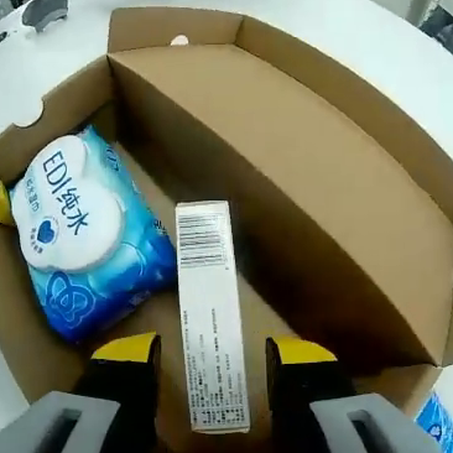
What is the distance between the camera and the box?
Close to 4.9 inches.

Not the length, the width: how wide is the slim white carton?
1.1 inches, roughly.

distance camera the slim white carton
Estimated at 4.4 inches.

